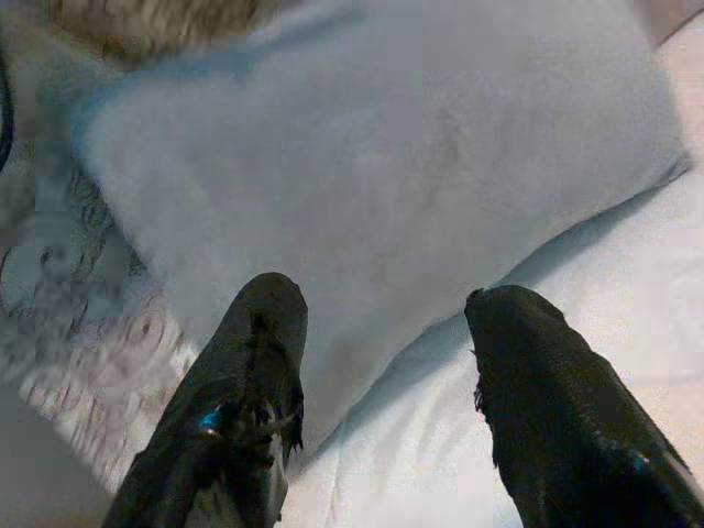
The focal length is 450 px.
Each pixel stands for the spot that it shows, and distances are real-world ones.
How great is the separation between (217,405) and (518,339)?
50 millimetres

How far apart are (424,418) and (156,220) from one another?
0.182 meters

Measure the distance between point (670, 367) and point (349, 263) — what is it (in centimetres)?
17.7

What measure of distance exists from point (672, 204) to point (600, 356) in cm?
32.1

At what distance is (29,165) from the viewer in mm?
275

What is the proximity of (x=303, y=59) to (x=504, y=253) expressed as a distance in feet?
0.517

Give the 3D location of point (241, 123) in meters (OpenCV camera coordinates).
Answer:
(-0.058, -0.071, 0.231)

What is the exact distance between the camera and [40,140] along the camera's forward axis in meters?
0.273

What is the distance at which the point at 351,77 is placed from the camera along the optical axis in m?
0.238

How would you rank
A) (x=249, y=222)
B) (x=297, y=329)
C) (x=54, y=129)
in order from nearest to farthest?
(x=297, y=329)
(x=249, y=222)
(x=54, y=129)

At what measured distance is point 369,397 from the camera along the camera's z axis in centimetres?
27.0

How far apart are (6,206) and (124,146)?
10.7 centimetres

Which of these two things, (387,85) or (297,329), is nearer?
(297,329)

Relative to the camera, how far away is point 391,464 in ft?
0.800

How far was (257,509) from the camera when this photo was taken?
0.219 feet

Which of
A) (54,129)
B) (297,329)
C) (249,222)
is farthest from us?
(54,129)

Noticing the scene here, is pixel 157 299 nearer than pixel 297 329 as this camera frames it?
No

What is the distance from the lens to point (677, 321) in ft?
0.829

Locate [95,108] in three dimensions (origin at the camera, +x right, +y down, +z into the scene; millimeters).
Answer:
(-143, -85, 246)

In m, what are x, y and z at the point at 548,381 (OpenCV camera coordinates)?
(0.029, 0.018, 0.067)

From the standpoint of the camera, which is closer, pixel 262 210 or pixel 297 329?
pixel 297 329

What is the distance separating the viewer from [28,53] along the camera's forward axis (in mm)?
257

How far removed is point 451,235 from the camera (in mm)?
243
